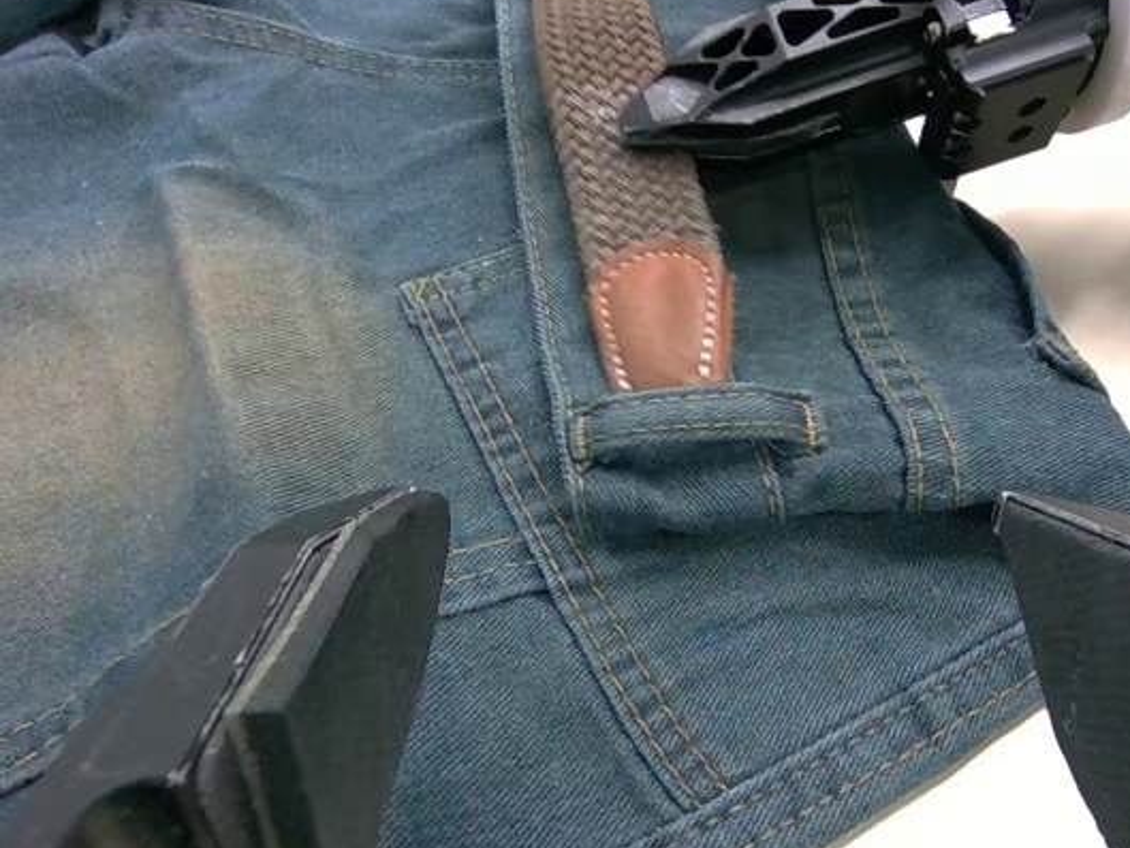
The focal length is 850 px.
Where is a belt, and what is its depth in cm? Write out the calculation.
Pixel: (624, 174)
Opposite edges: (567, 187), (691, 161)
Span in pixels = √((691 - 567)² + (187 - 161)²) = 127 px
Actual span ≈ 3.1 cm
Depth = focal length · actual span / span in pixels = 850 · 3.1 / 127 = 20.7 cm
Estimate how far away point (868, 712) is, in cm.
16.1
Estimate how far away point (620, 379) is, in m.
0.188
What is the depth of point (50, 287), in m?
0.218
